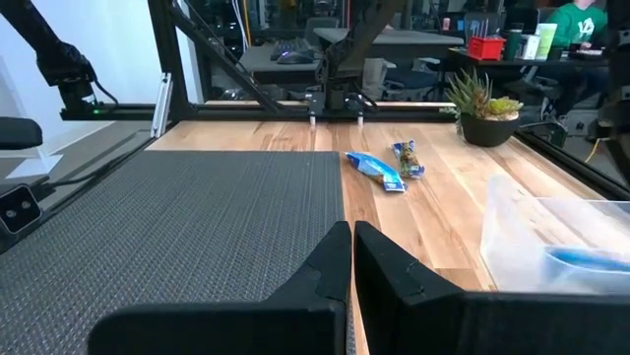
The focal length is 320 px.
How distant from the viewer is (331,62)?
26.26 inches

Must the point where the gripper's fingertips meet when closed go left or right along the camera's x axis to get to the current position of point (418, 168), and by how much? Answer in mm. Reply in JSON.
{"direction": "right", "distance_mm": 139}

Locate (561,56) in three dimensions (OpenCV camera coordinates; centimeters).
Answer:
(182.0, -91.0, 236.8)

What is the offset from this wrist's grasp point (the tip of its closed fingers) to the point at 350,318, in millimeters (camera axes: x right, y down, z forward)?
(16, 94, 150)

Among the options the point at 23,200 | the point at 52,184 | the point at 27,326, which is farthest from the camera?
the point at 52,184

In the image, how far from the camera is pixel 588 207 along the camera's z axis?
1.315 ft

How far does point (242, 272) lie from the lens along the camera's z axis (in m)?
0.306

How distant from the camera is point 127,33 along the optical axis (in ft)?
8.968

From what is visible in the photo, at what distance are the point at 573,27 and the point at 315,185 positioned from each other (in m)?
2.924

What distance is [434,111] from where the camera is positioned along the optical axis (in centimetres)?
74.9

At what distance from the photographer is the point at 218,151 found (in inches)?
22.53

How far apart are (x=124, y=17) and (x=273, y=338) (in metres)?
3.408

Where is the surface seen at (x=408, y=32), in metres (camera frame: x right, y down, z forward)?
(0.390, -0.633, 1.379)

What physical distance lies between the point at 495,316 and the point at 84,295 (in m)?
0.343

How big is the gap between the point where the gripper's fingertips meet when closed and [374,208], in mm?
306

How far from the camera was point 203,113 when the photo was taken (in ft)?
2.421

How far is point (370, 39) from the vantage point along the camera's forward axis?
59.7 cm

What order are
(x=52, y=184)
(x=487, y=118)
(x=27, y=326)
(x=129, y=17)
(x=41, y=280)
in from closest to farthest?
(x=27, y=326) < (x=41, y=280) < (x=52, y=184) < (x=487, y=118) < (x=129, y=17)

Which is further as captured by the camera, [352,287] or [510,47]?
[510,47]

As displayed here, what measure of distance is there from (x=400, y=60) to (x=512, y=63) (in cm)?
161.3

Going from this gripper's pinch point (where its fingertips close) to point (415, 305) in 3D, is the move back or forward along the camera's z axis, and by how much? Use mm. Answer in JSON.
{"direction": "back", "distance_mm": 54}

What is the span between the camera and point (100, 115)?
735mm

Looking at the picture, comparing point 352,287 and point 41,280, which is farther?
point 41,280

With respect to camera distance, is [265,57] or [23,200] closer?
[23,200]

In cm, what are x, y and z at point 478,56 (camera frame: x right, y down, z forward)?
(115.6, -87.5, 228.5)

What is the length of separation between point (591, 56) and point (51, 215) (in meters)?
3.091

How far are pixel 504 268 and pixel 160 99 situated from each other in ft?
2.173
